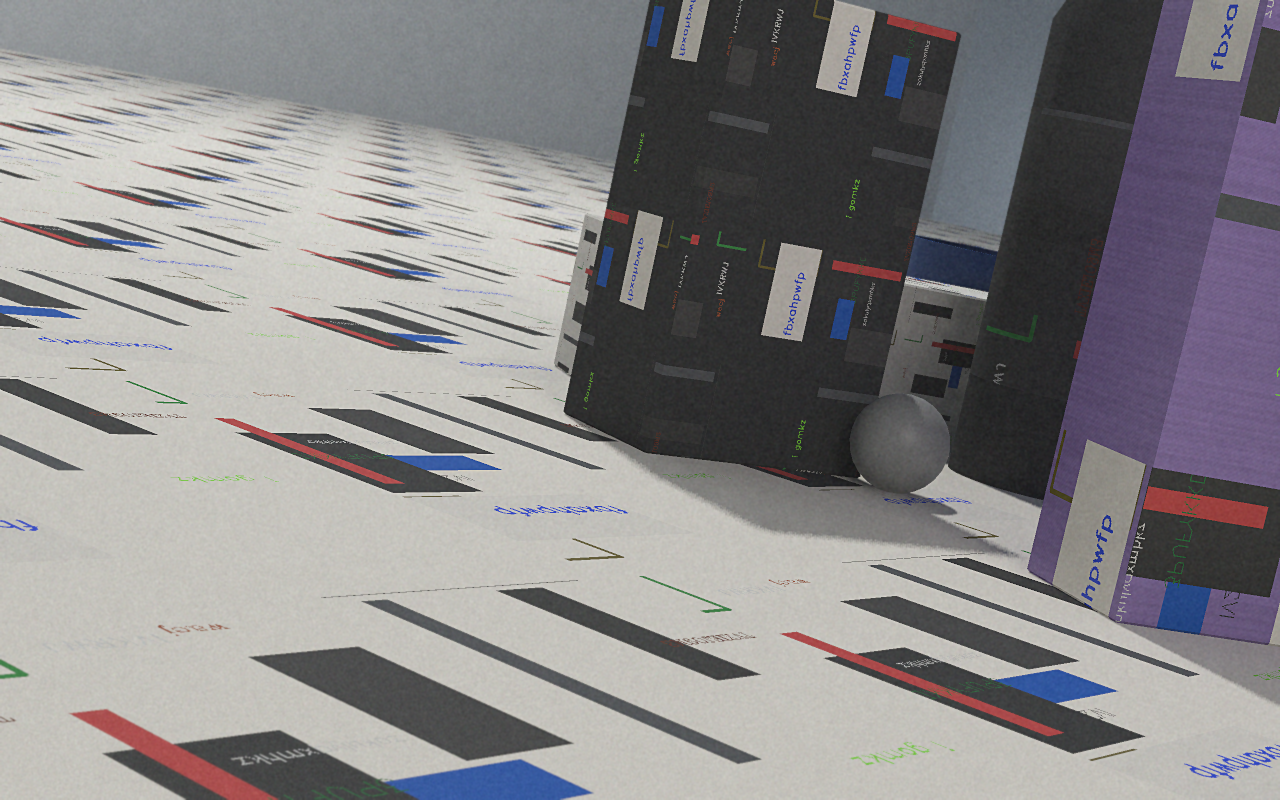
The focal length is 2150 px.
[request] Give the depth of the box near (759, 229) relative to the camera. In cm, please.
[reply] 75 cm
[request] Which of the spot at (920, 419) and the spot at (1225, 282) is at the greater distance from the camera?
[reply] The spot at (920, 419)
[request] Please identify which of the spot at (476, 163) and the ball near (899, 443) is nearest the camera.
[reply] The ball near (899, 443)
[request] What depth does the camera see the spot at (850, 143) at? In cm, please.
[reply] 76 cm
[request] Find the distance between the spot at (1188, 269) and the camera. In cm, please.
[reply] 62 cm
